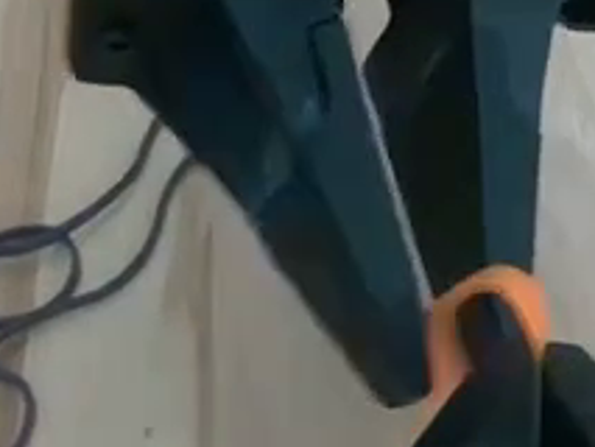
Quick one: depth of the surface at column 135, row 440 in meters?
0.231 m

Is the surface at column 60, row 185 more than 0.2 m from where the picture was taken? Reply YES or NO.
YES

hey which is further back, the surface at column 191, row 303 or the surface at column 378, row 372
the surface at column 191, row 303

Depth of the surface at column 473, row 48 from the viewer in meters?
0.133 m

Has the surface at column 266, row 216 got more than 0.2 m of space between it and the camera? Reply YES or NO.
NO

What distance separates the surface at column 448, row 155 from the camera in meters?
0.140 m

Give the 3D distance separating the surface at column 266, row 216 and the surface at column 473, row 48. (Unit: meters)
0.040 m

